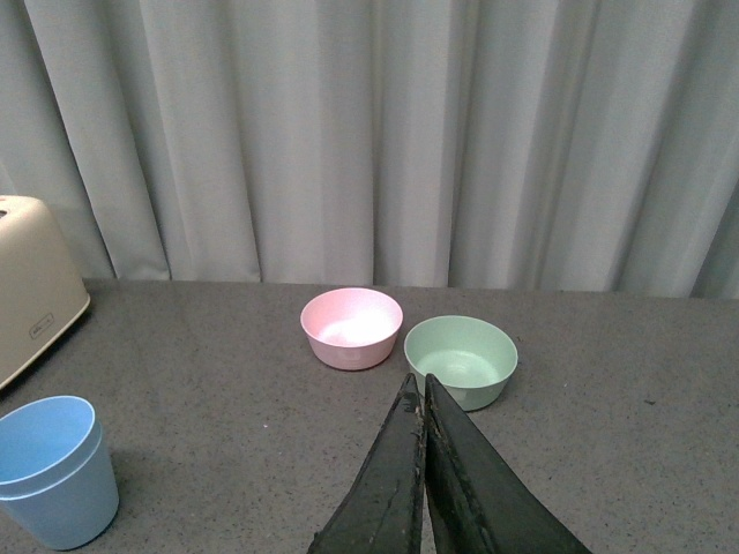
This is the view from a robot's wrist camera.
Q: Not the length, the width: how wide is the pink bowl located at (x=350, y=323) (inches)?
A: 4.5 in
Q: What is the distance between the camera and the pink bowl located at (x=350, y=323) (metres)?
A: 0.597 m
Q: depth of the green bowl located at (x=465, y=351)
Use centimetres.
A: 54.1 cm
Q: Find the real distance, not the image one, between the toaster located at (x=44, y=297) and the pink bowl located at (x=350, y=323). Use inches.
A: 14.5 in
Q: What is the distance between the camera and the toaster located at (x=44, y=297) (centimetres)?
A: 54.3 cm
